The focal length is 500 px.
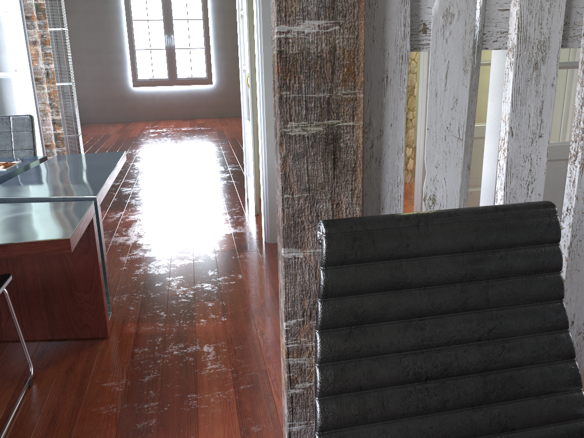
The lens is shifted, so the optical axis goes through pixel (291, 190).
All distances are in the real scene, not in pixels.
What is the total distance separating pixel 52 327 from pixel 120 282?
2.08 ft

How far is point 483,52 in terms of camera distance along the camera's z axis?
569 cm

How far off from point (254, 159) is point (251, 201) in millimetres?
485

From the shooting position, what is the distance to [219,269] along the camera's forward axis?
3.12m

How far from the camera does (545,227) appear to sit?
852 millimetres

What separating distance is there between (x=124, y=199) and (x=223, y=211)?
106 cm

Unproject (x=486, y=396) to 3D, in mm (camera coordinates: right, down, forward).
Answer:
(322, 342, 838)

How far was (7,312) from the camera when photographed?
91.8 inches

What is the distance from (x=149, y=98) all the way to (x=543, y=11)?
992 cm

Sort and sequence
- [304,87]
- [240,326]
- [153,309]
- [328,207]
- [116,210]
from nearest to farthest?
[304,87], [328,207], [240,326], [153,309], [116,210]

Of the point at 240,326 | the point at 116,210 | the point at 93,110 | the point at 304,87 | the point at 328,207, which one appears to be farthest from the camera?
the point at 93,110

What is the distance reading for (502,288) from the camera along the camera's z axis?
853 millimetres

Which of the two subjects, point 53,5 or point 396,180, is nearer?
point 396,180

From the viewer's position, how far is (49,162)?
310 cm

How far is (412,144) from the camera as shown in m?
4.93

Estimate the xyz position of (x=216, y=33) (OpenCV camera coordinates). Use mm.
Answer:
(-1529, -3185, 10218)

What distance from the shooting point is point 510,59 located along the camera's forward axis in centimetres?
113

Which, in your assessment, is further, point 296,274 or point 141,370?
point 141,370

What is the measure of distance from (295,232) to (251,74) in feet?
9.69

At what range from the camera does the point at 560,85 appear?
12.5ft

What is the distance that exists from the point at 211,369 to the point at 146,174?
3.88 metres

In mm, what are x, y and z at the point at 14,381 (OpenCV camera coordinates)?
(-1143, 785, 2080)

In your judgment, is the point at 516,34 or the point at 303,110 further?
the point at 516,34
